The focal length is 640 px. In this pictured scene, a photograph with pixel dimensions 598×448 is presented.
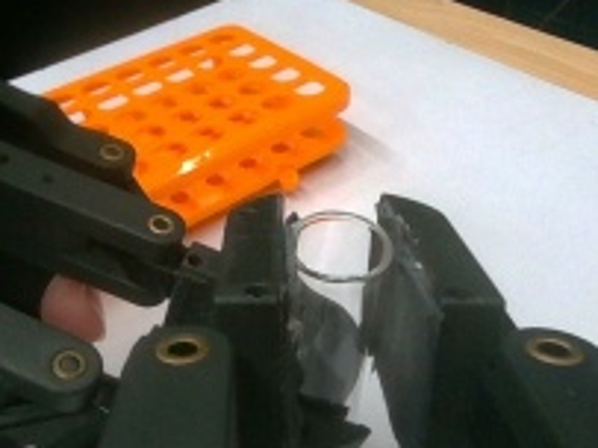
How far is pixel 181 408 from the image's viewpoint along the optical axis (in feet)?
0.201

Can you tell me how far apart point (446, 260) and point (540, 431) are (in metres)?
0.027

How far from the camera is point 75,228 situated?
0.392 ft

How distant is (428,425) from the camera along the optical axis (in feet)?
0.264

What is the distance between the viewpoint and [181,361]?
0.224ft

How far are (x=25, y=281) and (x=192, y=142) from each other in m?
0.193

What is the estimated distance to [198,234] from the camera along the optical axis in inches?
13.35

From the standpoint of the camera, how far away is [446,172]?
0.370m

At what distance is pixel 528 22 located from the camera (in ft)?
4.929

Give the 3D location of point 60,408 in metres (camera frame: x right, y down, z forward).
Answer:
(-0.037, 0.028, 0.097)

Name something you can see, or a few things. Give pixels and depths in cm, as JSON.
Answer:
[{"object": "tube", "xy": [337, 308], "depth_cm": 8.9}]

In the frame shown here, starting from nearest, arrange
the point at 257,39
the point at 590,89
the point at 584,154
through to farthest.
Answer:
the point at 584,154, the point at 257,39, the point at 590,89

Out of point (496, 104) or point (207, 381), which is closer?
point (207, 381)

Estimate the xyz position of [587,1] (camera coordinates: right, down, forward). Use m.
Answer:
(0.643, -0.497, 1.453)

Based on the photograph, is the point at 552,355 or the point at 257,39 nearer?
the point at 552,355

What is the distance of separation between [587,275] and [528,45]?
0.271 meters

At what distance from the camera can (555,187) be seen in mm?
356
